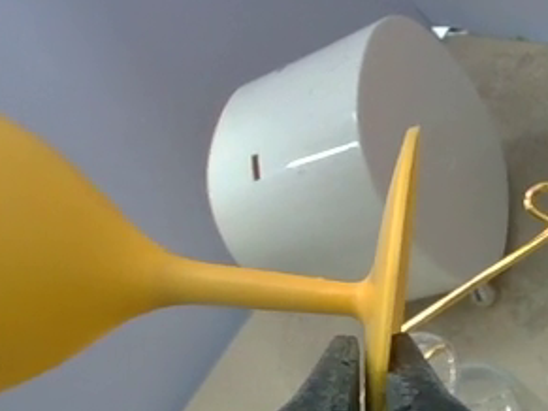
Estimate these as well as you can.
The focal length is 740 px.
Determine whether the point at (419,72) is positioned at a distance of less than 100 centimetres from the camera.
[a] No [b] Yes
[b] Yes
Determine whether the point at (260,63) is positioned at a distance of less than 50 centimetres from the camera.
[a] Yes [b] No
[b] No
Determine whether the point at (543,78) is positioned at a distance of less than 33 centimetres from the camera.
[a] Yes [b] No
[b] No
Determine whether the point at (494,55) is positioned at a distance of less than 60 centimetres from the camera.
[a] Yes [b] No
[b] No
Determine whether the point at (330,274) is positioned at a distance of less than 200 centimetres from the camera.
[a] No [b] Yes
[b] Yes
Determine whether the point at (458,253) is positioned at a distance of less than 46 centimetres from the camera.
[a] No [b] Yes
[a] No
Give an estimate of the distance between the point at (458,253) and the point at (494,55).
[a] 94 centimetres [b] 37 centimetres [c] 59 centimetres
[b] 37 centimetres
